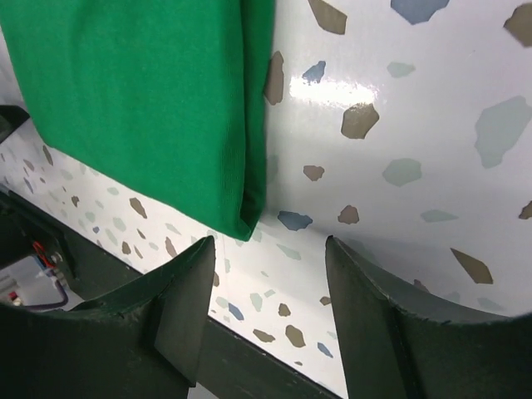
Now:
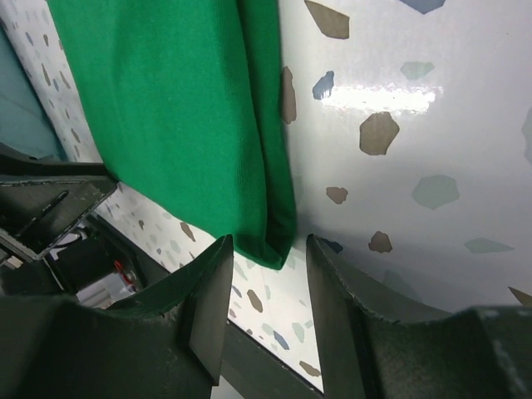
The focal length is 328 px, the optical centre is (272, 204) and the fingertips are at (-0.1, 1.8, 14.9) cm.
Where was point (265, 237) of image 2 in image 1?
[240, 212]
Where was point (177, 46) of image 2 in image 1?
[161, 15]
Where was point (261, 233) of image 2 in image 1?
[237, 209]
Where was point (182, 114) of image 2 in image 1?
[158, 85]
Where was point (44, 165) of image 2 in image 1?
out of view
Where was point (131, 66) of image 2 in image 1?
[98, 28]
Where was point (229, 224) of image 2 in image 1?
[204, 199]
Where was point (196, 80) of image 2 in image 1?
[182, 54]
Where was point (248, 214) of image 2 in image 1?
[227, 189]
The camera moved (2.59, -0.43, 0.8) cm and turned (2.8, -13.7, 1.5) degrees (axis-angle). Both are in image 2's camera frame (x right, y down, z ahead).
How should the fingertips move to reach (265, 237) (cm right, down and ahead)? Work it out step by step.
Same point in image 1: (240, 212)
Lens distortion: small
Corrected for the turn = (240, 212) rotated by (-2.8, 13.7, -1.5) degrees = (319, 228)
Shift in x = 319 - 265 = 54 px
Pixels from centre = 319 - 272 = 47 px
Depth = (focal length * move right - pixels from centre * move ahead) / shift = (328 * 2.59 - 47 * 0.8) / 54 = (849.52 - 37.6) / 54 = 811.92 / 54 = 15.0 cm
Right of the camera = (x - centre x) * depth / focal length = (265 - 272) * 15.0 / 328 = -0.3 cm
Down from the camera = (y - centre y) * depth / focal length = (237 - 204) * 15.0 / 328 = 1.5 cm
From the fingertips = (right, down, depth) - fingertips = (-0.3, 1.5, 15.0) - (-0.1, 1.8, 14.9) = (-0.2, -0.3, 0.1) cm
Between the fingers? yes
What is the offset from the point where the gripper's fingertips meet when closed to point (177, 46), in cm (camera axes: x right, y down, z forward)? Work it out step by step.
Same point in image 1: (161, 15)
Lens distortion: small
Corrected for the turn = (161, 15) rotated by (-2.8, 13.7, -1.5) degrees = (241, 46)
Shift in x = 241 - 177 = 64 px
Pixels from centre = 241 - 272 = -31 px
Depth = (focal length * move right - pixels from centre * move ahead) / shift = (328 * 2.59 - (-31) * 0.8) / 64 = (849.52 - (-24.8)) / 64 = 874.32 / 64 = 13.7 cm
Right of the camera = (x - centre x) * depth / focal length = (177 - 272) * 13.7 / 328 = -4.0 cm
Down from the camera = (y - centre y) * depth / focal length = (46 - 204) * 13.7 / 328 = -6.6 cm
From the fingertips = (right, down, depth) - fingertips = (-4.0, -6.6, 13.7) - (-0.1, 1.8, 14.9) = (-3.9, -8.4, -1.2) cm
Between the fingers? no
